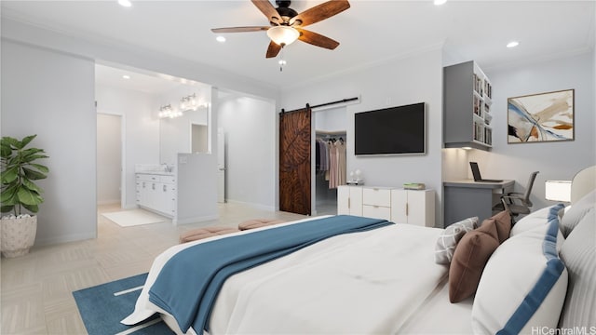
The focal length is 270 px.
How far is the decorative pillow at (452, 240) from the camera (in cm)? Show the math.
Edge pixels: (473, 216), (437, 263)
Real size ≈ 27.0 cm
Size in pixels = √((473 - 437)² + (263 - 216)²) = 59 px
Distance from the camera = focal length × real size / size in pixels = 270 × 27.0 / 59 = 123.6 cm
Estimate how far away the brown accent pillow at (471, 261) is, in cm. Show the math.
Edge pixels: (493, 220), (451, 303)
Real size ≈ 34.5 cm
Size in pixels = √((493 - 451)² + (303 - 220)²) = 93 px
Distance from the camera = focal length × real size / size in pixels = 270 × 34.5 / 93 = 100.2 cm
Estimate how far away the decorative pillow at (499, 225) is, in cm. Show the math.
Edge pixels: (485, 232), (509, 212)
Real size ≈ 15.1 cm
Size in pixels = √((509 - 485)² + (232 - 212)²) = 31 px
Distance from the camera = focal length × real size / size in pixels = 270 × 15.1 / 31 = 131.5 cm
